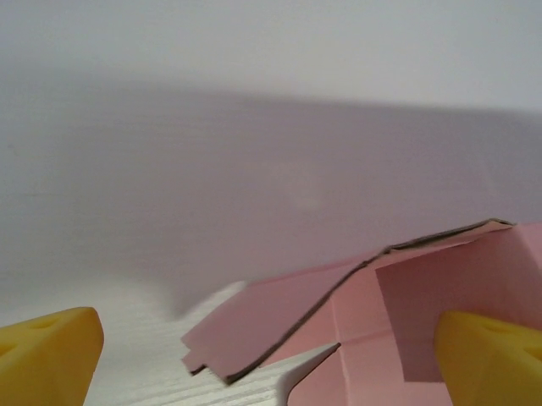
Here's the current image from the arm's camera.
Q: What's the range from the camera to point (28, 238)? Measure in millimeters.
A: 134mm.
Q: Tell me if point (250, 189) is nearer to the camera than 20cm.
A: Yep.
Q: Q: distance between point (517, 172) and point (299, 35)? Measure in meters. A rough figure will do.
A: 0.19m.
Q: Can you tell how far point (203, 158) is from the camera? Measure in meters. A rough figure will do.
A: 0.16m.
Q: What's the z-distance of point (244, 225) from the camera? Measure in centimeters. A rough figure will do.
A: 17cm.
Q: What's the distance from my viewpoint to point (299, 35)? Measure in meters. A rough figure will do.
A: 0.19m.
